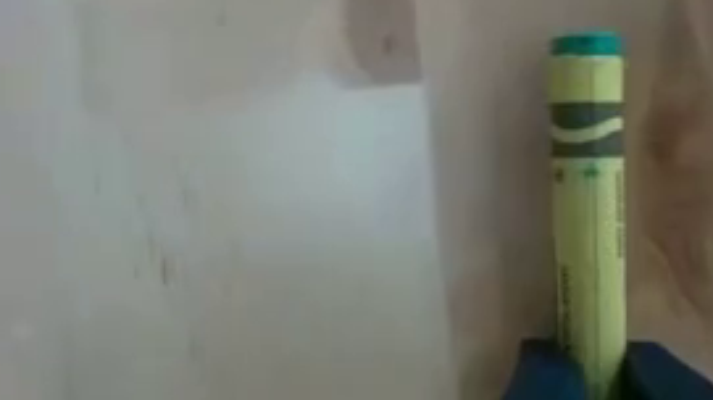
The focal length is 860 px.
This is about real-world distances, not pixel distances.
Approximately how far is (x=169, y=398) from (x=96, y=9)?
0.153 feet

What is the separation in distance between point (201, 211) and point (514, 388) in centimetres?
4.3

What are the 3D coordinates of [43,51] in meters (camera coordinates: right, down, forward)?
(-0.035, -0.017, 0.111)

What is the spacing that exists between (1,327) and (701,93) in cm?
8.8

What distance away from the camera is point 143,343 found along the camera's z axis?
111 millimetres

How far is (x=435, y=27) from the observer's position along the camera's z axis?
9.9 centimetres

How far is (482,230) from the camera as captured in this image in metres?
0.10

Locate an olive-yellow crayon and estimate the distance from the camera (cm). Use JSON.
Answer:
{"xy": [585, 193], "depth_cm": 9.2}

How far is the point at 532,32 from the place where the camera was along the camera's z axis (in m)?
0.10

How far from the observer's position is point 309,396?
10.6 centimetres

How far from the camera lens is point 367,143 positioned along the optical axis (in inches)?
4.03

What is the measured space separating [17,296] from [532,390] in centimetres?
6.5

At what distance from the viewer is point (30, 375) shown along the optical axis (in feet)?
0.38

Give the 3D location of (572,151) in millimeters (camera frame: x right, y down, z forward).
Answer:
(24, -5, 92)

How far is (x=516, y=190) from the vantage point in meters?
0.10
